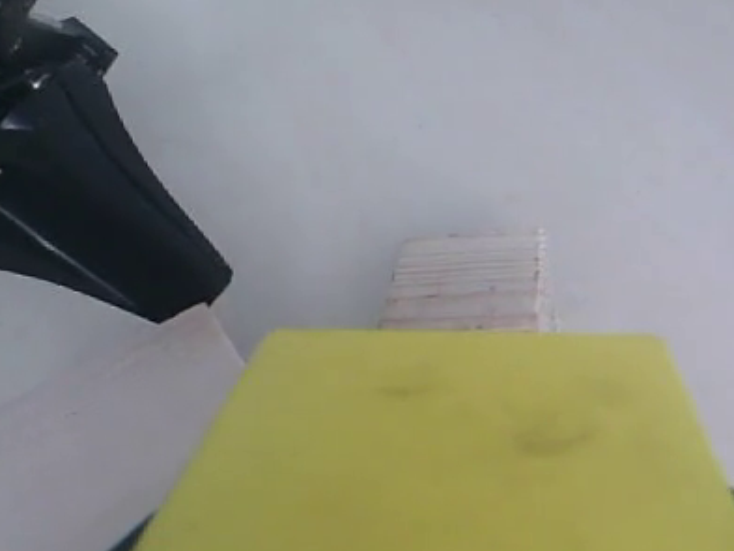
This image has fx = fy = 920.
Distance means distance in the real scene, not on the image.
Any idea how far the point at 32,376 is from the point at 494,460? Best guess: 34.3 cm.
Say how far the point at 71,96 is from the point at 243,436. Approximately 18.8 cm.
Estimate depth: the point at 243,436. About 10.2 cm from the camera.
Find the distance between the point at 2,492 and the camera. Looks like 34.9 cm.
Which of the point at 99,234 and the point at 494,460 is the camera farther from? The point at 99,234 is further away.
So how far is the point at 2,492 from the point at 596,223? roughly 25.1 cm
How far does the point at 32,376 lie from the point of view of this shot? 40.0 cm, roughly.
